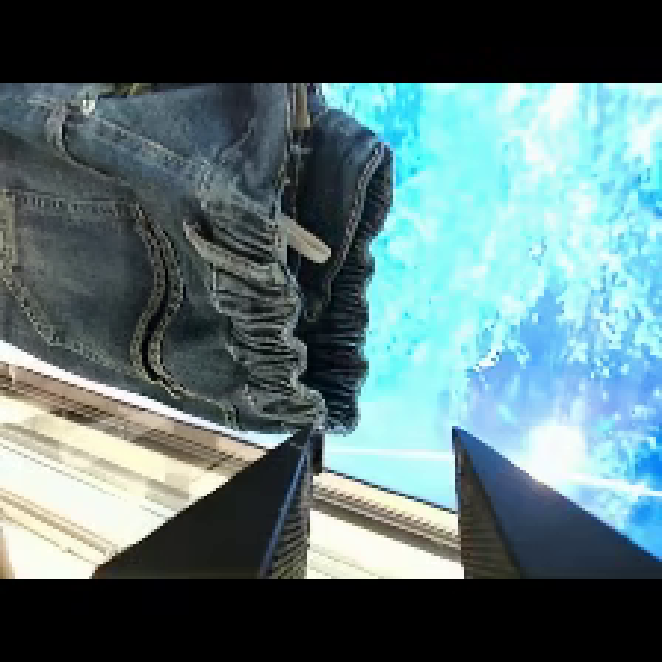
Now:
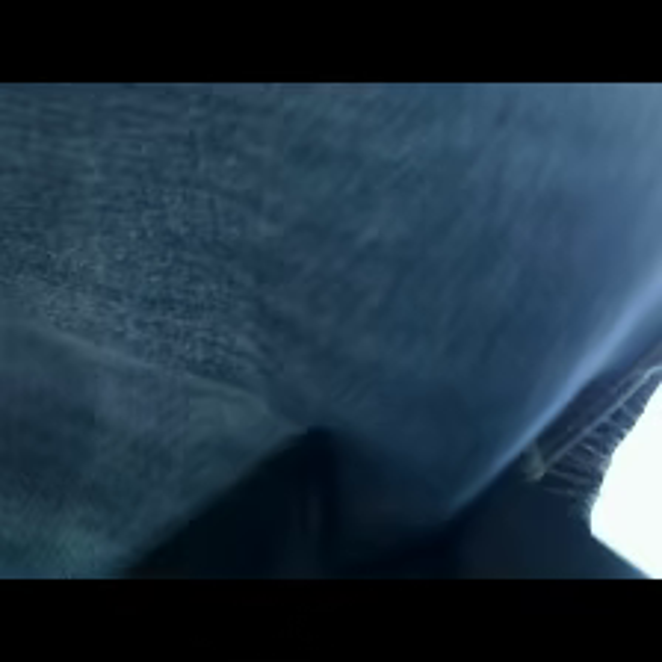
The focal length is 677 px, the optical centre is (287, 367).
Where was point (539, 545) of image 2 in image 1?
on the gripper
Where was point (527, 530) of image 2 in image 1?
on the gripper
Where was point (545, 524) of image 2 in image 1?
on the gripper
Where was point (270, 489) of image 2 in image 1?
on the gripper
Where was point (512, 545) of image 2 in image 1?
on the gripper
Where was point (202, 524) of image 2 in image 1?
on the gripper
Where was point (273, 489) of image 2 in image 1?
on the gripper
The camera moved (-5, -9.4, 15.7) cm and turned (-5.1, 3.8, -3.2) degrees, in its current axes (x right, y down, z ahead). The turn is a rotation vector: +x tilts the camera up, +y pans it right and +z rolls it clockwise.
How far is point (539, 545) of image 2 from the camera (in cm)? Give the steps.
In image 1: it moves with the camera, so can't triangulate
Depth ≈ 10.6 cm
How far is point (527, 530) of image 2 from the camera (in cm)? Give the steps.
In image 1: it moves with the camera, so can't triangulate
Depth ≈ 11.1 cm
